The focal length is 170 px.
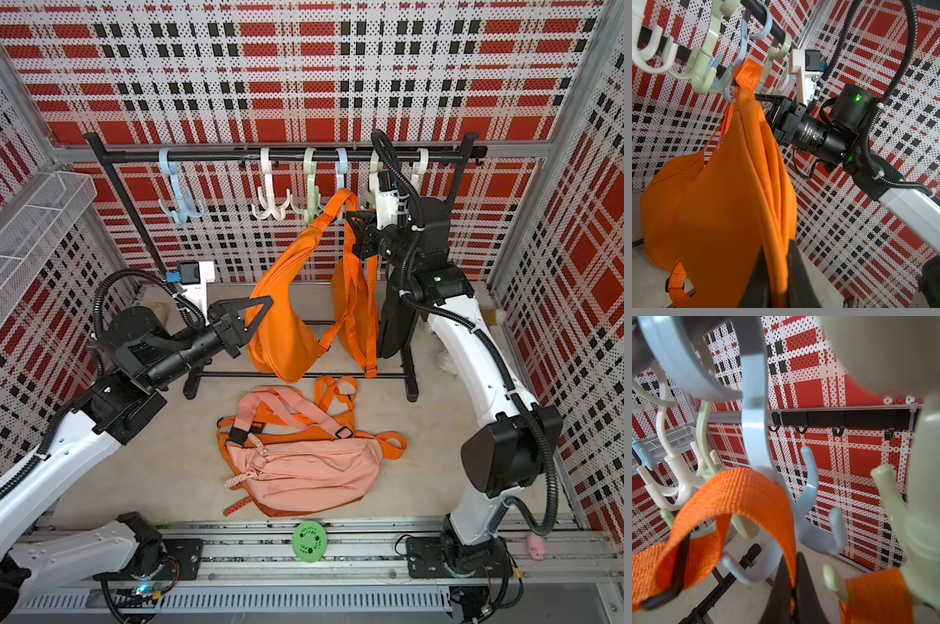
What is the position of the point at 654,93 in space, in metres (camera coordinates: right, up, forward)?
(-0.362, 0.155, 0.454)

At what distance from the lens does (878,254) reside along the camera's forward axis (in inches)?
26.08

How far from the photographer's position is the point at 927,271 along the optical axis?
351mm

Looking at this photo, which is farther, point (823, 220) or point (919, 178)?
point (823, 220)

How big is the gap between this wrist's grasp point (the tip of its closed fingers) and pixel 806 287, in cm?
3.5

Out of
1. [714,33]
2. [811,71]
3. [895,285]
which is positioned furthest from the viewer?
[895,285]

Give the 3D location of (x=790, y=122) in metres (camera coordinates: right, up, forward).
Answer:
(0.007, 0.043, 0.254)

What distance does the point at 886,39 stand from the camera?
0.63 m

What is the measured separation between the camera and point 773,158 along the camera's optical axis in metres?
0.09

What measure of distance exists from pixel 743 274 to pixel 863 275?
0.77 metres

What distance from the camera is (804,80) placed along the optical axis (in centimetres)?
28.2

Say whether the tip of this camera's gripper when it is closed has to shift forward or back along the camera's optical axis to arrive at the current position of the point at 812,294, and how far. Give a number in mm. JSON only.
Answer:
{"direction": "back", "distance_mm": 35}

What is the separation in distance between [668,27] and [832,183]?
701mm

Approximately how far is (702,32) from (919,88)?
683 millimetres

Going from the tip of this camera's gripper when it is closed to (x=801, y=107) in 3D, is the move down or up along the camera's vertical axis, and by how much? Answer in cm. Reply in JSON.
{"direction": "up", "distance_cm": 11.4}

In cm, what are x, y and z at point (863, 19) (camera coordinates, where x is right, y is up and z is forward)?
(28.6, 47.4, 65.9)

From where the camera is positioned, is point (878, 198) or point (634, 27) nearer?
point (634, 27)

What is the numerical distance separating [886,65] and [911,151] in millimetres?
293

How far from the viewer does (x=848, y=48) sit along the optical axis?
0.69m

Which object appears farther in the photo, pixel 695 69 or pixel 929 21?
pixel 929 21

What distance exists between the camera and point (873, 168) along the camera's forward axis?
26.8cm

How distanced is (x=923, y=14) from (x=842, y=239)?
792 mm

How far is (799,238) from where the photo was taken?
810 millimetres

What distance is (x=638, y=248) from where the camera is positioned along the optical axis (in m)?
0.43

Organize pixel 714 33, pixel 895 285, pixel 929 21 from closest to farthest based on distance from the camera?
pixel 714 33
pixel 929 21
pixel 895 285

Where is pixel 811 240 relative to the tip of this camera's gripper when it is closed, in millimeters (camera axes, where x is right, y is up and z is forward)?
(118, -312, 688)

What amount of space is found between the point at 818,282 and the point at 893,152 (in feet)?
1.73
